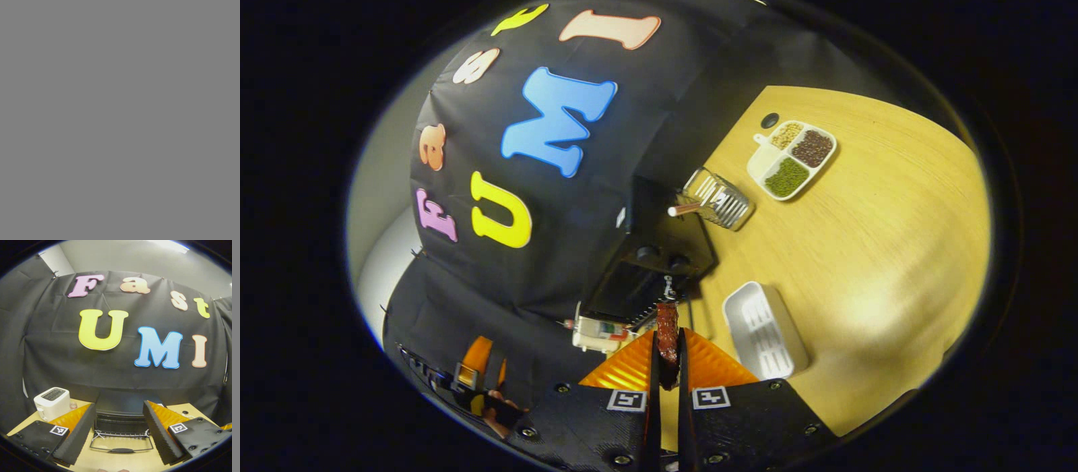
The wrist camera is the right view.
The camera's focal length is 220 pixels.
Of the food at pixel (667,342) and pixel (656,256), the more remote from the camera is pixel (656,256).
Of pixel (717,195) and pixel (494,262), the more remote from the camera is pixel (494,262).
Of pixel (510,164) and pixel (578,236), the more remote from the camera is pixel (578,236).
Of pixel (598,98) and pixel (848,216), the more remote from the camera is pixel (598,98).
